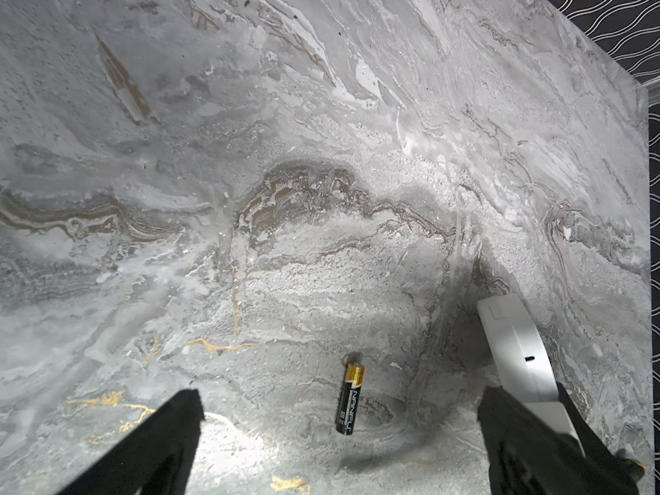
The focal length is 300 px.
How far is it, along the gripper's heading, from the fingertips to the battery at column 351, row 393? A rough figure will do.
0.10 meters
